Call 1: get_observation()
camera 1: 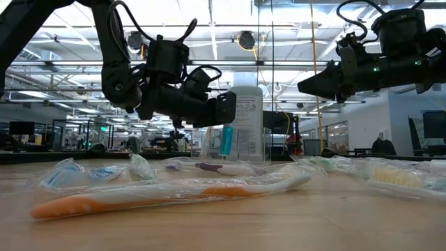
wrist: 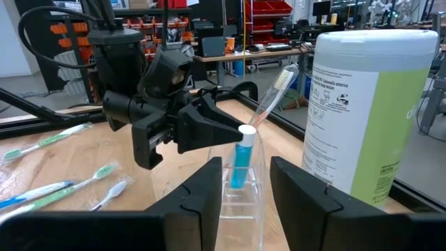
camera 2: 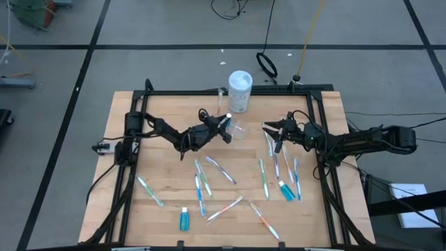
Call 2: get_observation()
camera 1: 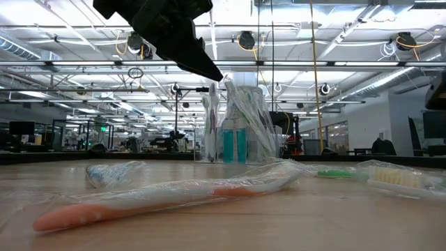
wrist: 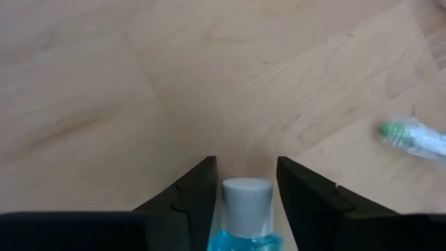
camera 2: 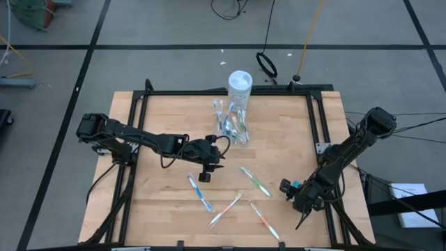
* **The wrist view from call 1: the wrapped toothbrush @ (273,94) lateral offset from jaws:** 0.06 metres right.
